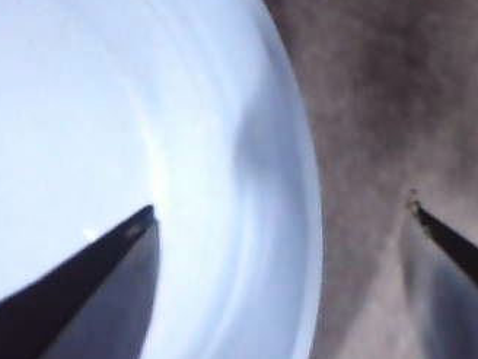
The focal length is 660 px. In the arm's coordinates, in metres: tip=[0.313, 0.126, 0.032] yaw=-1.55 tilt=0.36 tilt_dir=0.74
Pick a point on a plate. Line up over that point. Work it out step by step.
Plate: pixel (44, 47)
Spot straight below the gripper: (284, 217)
Offset right in the picture ~ -0.065 m
Offset up in the picture ~ 0.033 m
Picture right, in the arm's axes = (cos(yaw), sin(yaw)) = (cos(-1.55), sin(-1.55)) = (0.021, -1.000)
Picture up, in the arm's axes = (-sin(yaw), cos(yaw)) = (1.000, 0.021)
Move = offset right * picture right + offset up * picture up = -0.065 * (0.021, -1.000) + 0.033 * (1.000, 0.021) = (0.032, 0.066) m
Target = tip + move = (0.313, 0.126) + (0.032, 0.066) = (0.345, 0.192) m
Length of the move = sqrt(0.032**2 + 0.066**2) = 0.073 m
Lined up before moving (within 0.02 m)? 0.073 >= 0.02, so no
